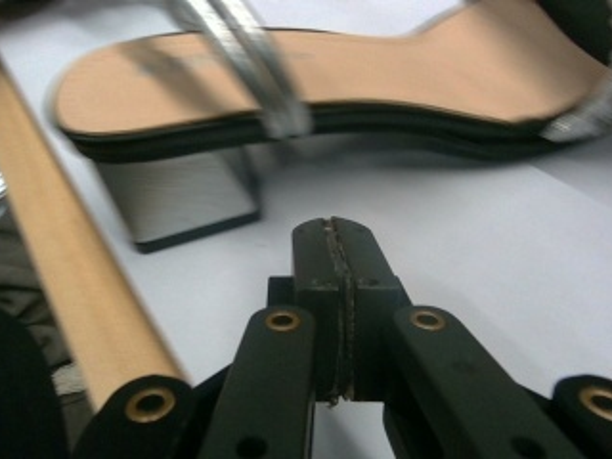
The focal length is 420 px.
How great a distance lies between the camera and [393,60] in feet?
0.48

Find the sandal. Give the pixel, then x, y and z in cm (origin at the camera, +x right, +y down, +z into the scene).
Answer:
[337,81], at (0.9, -4.5, 12.7)

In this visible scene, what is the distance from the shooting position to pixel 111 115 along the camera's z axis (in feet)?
0.40

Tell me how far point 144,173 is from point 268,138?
0.06 meters

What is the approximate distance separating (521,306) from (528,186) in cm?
4.5

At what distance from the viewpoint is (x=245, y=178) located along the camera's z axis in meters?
0.15

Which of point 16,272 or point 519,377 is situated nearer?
point 519,377

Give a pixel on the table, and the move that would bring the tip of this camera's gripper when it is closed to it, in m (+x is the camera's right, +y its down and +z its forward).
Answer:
(50, 249), offset (-0.104, 0.001, 0.044)

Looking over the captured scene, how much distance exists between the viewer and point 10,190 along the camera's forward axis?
18.1 cm

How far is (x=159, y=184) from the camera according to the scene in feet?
0.50

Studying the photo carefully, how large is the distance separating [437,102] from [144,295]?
116mm

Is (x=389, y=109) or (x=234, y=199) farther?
(x=234, y=199)

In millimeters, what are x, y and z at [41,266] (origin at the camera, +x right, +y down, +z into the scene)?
(-100, 14, 153)

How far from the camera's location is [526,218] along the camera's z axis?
0.14 m

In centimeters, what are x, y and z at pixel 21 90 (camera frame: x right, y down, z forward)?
(-15.6, -7.6, 22.1)

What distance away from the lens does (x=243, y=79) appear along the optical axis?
10.5 centimetres

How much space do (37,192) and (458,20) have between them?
0.639 ft

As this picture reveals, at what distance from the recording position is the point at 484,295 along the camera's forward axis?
12.3 cm

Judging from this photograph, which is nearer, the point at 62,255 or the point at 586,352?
the point at 586,352
